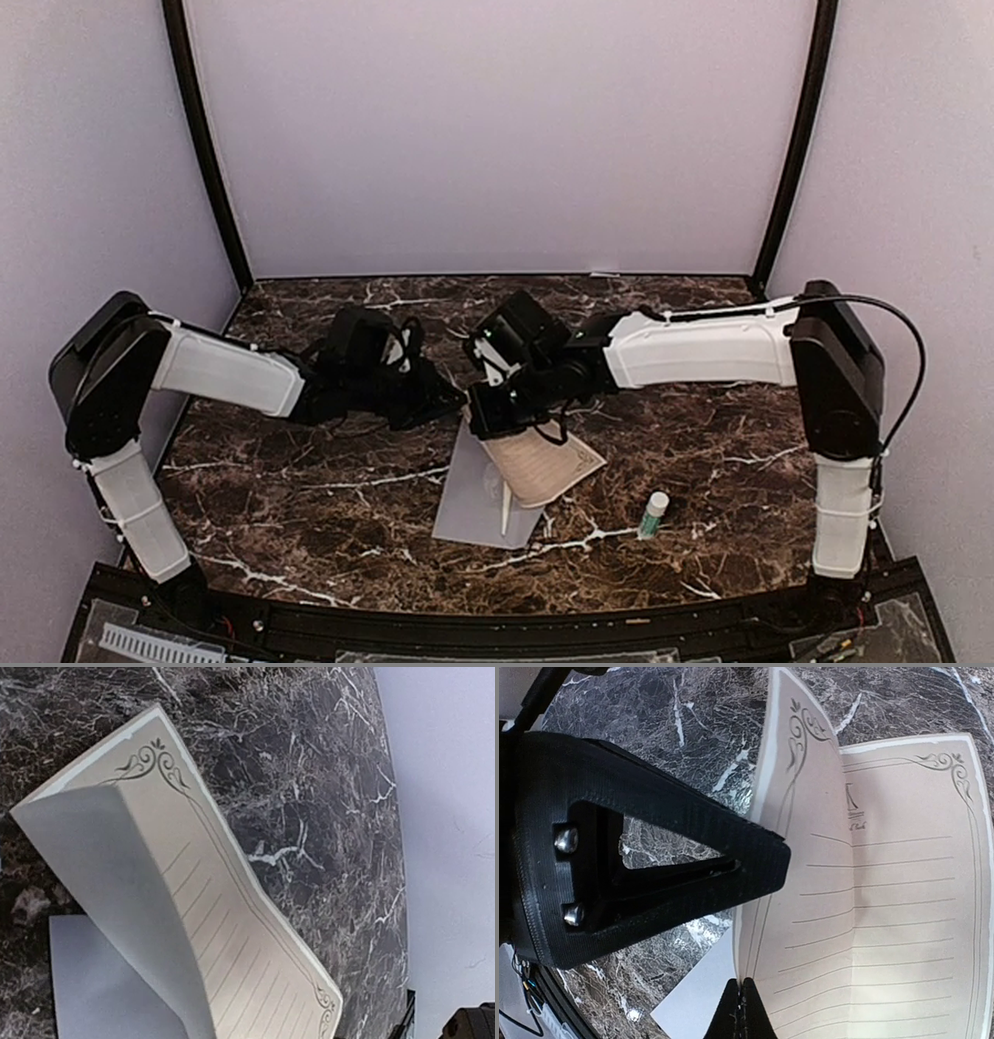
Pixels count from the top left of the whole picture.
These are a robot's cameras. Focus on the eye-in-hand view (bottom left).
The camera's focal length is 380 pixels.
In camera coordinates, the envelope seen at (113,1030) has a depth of 145 millimeters.
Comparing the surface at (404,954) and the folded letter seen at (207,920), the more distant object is the surface at (404,954).
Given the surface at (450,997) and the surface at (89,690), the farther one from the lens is the surface at (450,997).
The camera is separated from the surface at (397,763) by 680 millimeters.
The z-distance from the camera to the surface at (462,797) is 617 millimeters.
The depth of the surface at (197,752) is 207 millimeters.
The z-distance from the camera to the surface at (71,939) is 135 millimeters.
